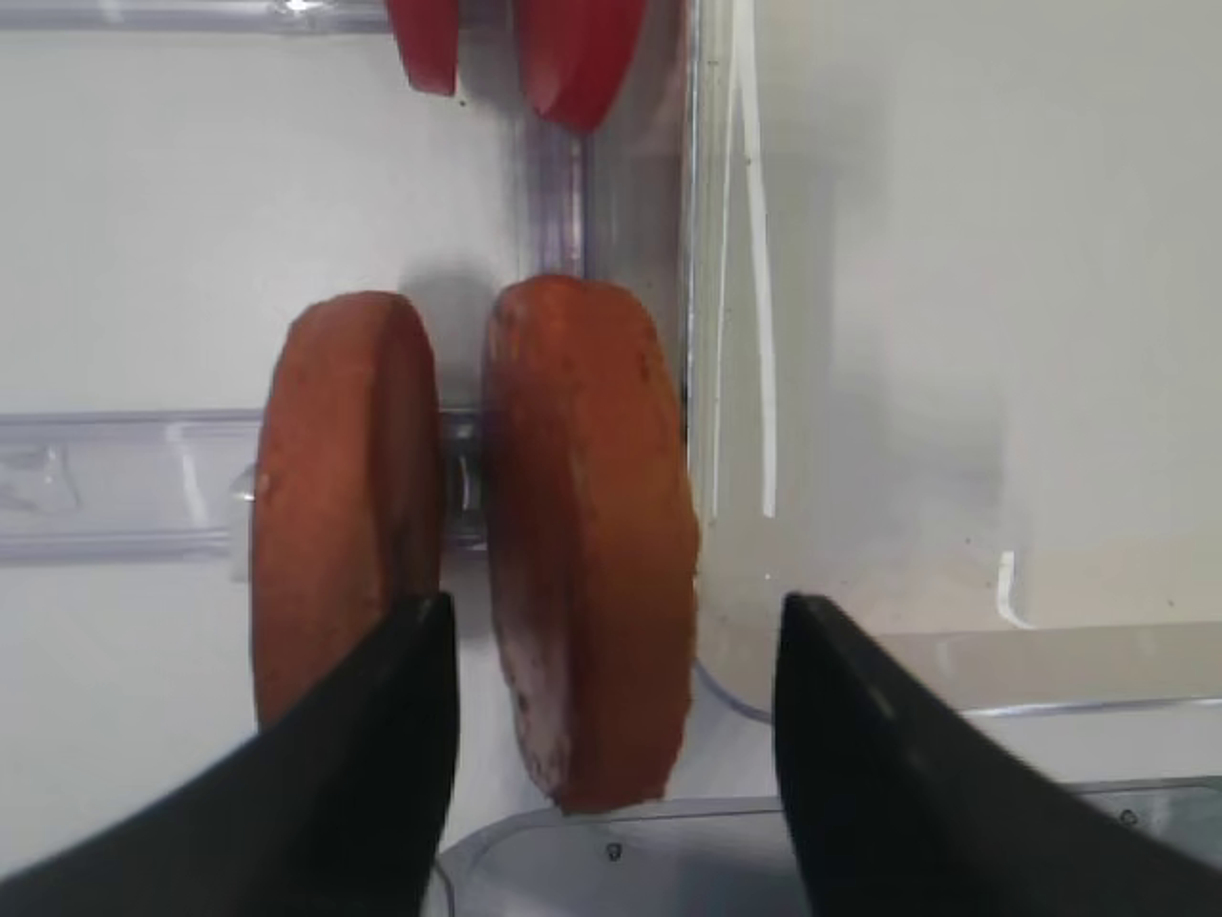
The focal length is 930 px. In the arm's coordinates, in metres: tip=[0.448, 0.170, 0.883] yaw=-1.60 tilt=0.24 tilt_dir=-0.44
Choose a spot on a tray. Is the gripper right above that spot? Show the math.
Tray: at (917, 287)
Going straight down, the gripper lands at: (616, 617)
Gap right in the picture ≈ 0.082 m
Gap up in the picture ≈ 0.042 m
Picture right, in the arm's axes = (cos(yaw), sin(yaw)) = (cos(-1.60), sin(-1.60)) = (-0.029, -1.000)
Picture up, in the arm's axes = (-sin(yaw), cos(yaw)) = (1.000, -0.029)
Move = gap right * picture right + gap up * picture up = 0.082 * (-0.029, -1.000) + 0.042 * (1.000, -0.029) = (0.040, -0.083) m
Goal = tip + move = (0.448, 0.170) + (0.040, -0.083) = (0.488, 0.087) m
Distance to move = sqrt(0.040^2 + (-0.083)^2) = 0.092 m
Lined up (within 0.02 m)? 0.092 >= 0.02, so no
